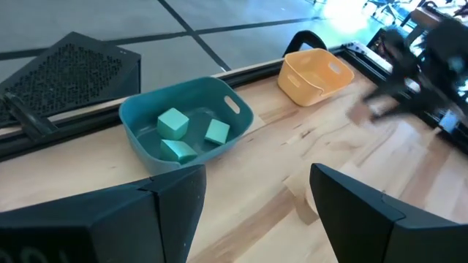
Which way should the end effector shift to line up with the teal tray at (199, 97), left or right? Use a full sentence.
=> The side of the gripper that the teal tray is on is the left.
